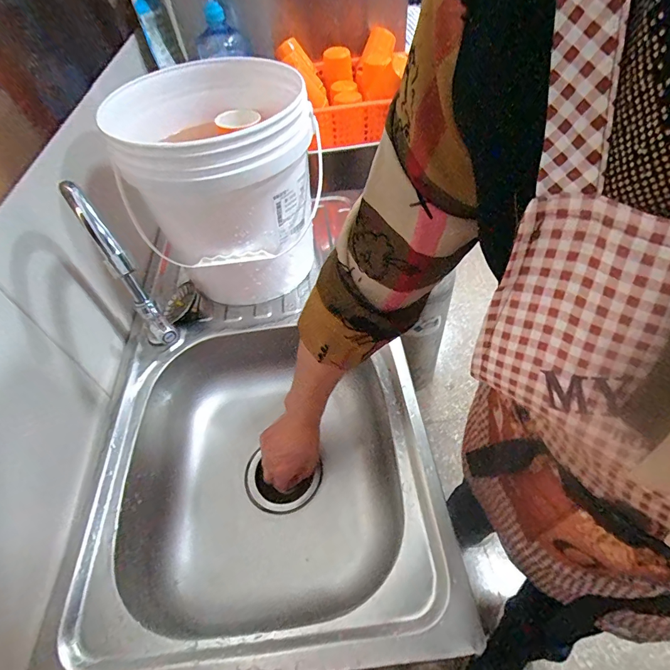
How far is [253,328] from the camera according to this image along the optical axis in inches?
23.80

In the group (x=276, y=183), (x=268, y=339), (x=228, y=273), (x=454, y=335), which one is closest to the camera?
(x=276, y=183)

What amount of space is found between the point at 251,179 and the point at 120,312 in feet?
0.95

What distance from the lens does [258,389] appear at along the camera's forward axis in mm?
642

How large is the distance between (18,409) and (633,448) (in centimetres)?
49.2

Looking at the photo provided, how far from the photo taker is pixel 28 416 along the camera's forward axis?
39.1 cm

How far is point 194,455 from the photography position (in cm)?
58.0

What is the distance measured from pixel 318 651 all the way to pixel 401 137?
1.352 ft

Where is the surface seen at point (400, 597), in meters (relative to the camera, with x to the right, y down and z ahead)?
(0.061, 0.245, 0.364)

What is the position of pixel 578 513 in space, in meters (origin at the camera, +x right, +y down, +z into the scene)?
(0.201, 0.147, 0.321)

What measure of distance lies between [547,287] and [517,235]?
0.03 m

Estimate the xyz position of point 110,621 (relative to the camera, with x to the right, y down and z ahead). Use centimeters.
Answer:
(-21.4, 27.3, 37.1)

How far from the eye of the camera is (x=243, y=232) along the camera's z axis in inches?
20.30

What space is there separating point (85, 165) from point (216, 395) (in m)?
0.38

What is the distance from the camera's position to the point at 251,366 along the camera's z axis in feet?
2.09

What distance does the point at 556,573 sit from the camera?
1.475 feet

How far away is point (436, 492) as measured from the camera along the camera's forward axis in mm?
424

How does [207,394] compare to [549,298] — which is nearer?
[549,298]

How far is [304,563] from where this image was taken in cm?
49.6

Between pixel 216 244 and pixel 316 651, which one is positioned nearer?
pixel 316 651

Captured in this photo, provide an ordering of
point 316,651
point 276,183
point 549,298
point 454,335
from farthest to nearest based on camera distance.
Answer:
point 454,335 > point 276,183 > point 316,651 > point 549,298

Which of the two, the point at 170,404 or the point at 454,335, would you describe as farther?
the point at 454,335

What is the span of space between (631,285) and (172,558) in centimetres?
54.9
